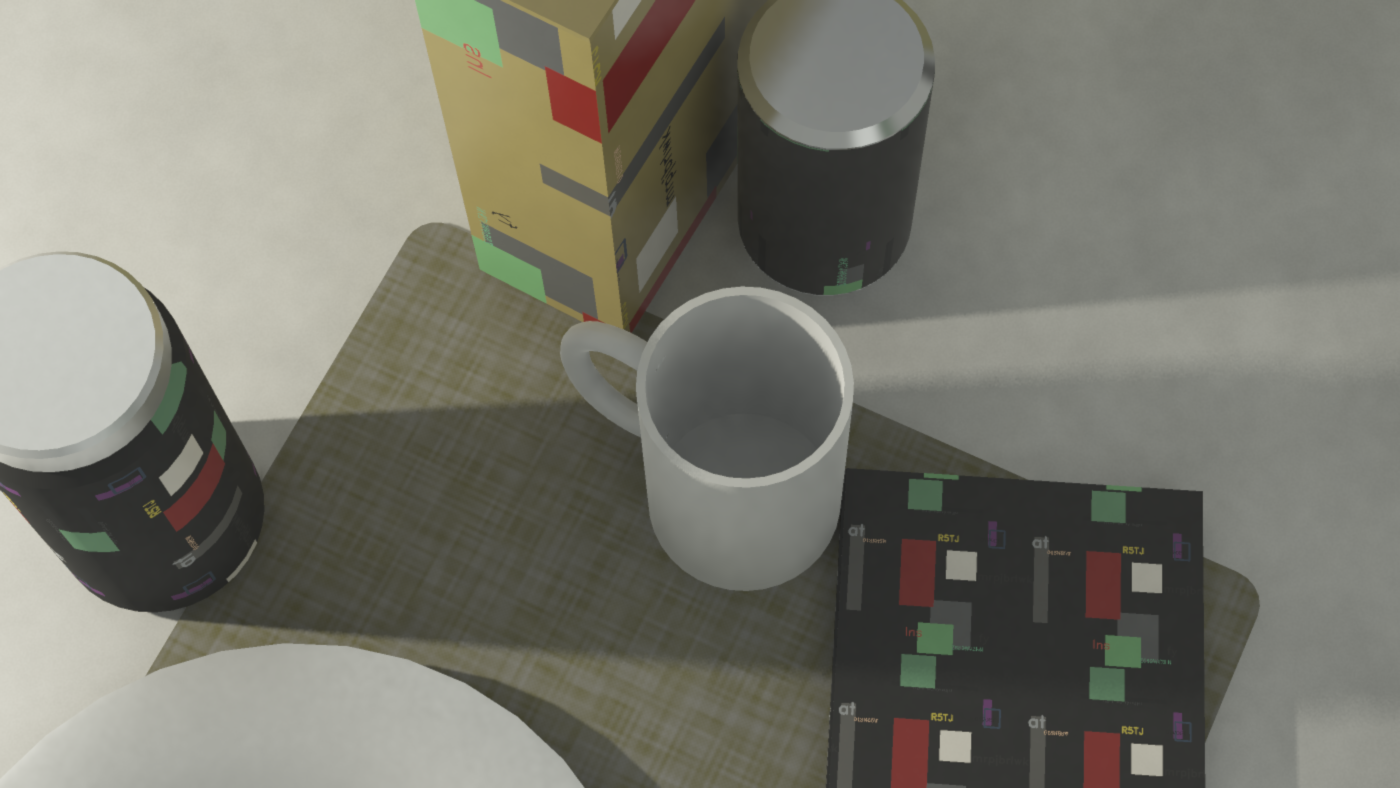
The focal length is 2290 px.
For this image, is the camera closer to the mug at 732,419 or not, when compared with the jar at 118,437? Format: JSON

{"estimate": false}

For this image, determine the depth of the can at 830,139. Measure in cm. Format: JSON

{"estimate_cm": 75.2}

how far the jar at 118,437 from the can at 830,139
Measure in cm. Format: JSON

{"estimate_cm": 24.6}

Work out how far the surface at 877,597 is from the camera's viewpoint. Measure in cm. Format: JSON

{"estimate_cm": 80.5}

